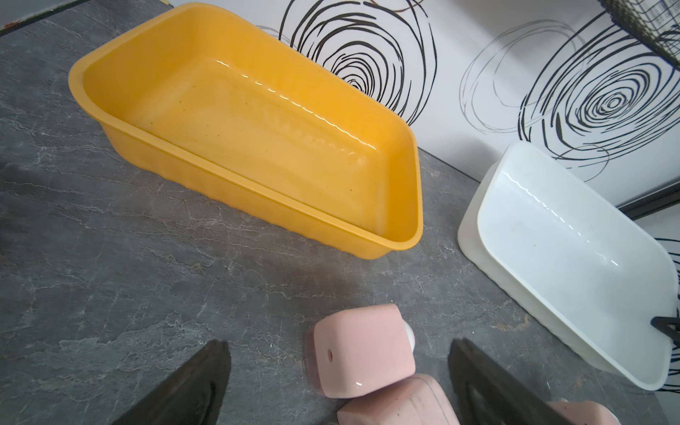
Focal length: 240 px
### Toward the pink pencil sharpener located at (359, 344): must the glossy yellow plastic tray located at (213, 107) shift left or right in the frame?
right

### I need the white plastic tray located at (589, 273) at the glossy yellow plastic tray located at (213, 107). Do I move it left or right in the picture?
left

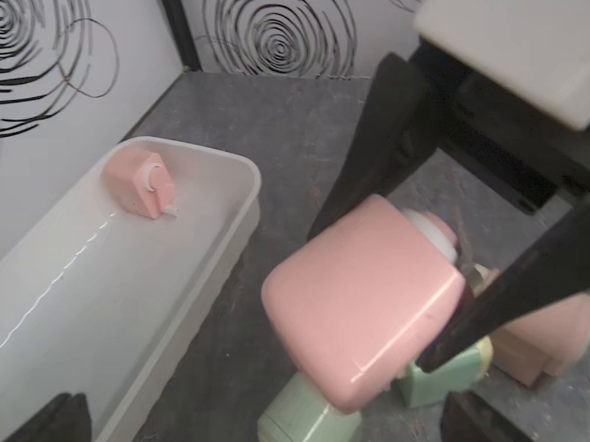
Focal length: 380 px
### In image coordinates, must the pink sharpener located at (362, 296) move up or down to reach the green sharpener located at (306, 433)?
down

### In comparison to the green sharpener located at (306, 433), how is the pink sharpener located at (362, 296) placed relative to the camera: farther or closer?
closer

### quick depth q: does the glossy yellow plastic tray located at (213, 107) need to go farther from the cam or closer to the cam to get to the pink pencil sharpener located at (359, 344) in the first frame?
closer

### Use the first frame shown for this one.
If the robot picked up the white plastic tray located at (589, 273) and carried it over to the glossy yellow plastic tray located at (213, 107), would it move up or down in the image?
up

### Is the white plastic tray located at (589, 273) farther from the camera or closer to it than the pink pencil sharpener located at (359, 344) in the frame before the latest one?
farther

